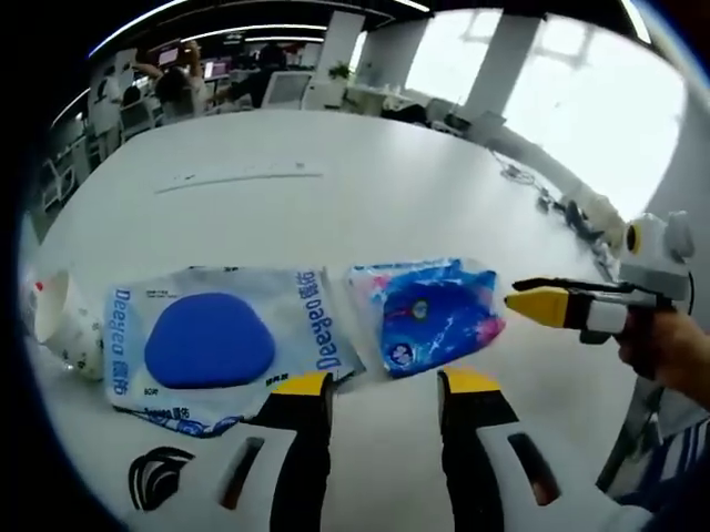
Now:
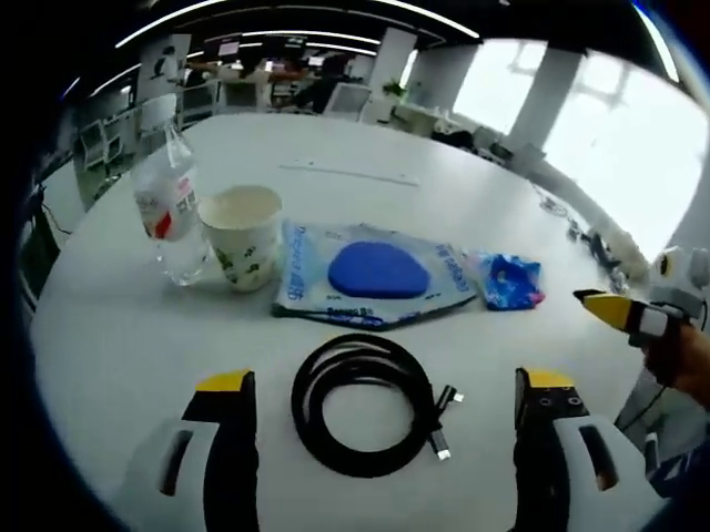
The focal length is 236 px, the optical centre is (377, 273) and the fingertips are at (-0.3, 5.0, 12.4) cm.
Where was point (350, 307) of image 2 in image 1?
[163, 407]
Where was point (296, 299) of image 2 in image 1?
[122, 394]
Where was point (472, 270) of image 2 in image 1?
[362, 311]
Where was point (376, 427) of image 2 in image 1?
out of view
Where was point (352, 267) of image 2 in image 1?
[169, 344]
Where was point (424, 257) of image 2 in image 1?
[274, 305]
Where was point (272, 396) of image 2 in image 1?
out of view
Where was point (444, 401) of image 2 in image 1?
out of view
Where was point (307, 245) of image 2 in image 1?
[131, 316]
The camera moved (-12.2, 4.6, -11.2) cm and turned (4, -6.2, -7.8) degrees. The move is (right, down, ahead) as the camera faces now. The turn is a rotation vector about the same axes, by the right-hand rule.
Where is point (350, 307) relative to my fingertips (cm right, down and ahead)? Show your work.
Match in image 1: (163, 407)
Lens distortion: too large to triangulate
Depth by eye ≈ 21.1 cm
Right of the camera = (x − centre x) × depth / focal length = (350 − 377) × 21.1 / 236 = -2.4 cm
Down from the camera = (y − centre y) × depth / focal length = (307 − 273) × 21.1 / 236 = 3.0 cm
From the fingertips = (right, down, depth) − fingertips = (-2.4, 3.0, 21.1) − (-0.3, 5.0, 12.4) = (-2.1, -2.0, 8.7) cm
If I closed now, would that point be between the fingertips? no
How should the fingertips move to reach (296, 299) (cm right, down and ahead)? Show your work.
Match in image 1: (122, 394)
Lens distortion: too large to triangulate
Depth by eye ≈ 20.1 cm
Right of the camera ≈ -7.2 cm
Down from the camera ≈ 2.4 cm
From the fingertips = (right, down, depth) − fingertips = (-7.2, 2.4, 20.1) − (-0.3, 5.0, 12.4) = (-6.9, -2.6, 7.7) cm
If I closed now, would that point be between the fingertips? no
